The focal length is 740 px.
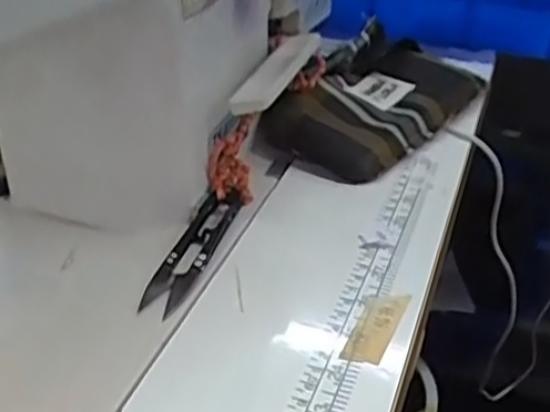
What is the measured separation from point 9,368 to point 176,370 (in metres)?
0.074

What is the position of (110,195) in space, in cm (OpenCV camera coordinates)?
(-9.0, -0.6, 41.0)

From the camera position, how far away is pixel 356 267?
1.272 feet

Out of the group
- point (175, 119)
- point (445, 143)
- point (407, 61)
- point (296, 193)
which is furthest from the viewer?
point (407, 61)

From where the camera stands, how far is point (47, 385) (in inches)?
12.57

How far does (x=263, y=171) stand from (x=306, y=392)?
0.186 metres

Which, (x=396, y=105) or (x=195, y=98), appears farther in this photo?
(x=396, y=105)

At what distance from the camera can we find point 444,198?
450mm

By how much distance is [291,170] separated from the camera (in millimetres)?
471

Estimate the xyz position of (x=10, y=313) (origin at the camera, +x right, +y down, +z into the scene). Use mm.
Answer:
(-126, 52, 361)

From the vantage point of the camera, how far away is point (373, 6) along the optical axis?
0.659m

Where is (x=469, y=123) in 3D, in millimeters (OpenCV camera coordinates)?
(138, -59, 521)

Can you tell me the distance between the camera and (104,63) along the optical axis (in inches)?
14.83

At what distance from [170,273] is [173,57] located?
109 mm

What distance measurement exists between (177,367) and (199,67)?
15.7 cm

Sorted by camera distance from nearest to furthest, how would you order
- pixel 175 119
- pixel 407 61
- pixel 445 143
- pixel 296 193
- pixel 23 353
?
pixel 23 353 < pixel 175 119 < pixel 296 193 < pixel 445 143 < pixel 407 61

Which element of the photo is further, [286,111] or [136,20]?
[286,111]

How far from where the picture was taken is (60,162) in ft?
1.341

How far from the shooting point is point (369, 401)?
312mm

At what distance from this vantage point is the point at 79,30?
1.216ft

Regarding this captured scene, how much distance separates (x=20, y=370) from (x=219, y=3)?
20.9 centimetres

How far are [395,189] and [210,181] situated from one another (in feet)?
0.371

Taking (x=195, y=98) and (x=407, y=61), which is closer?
(x=195, y=98)
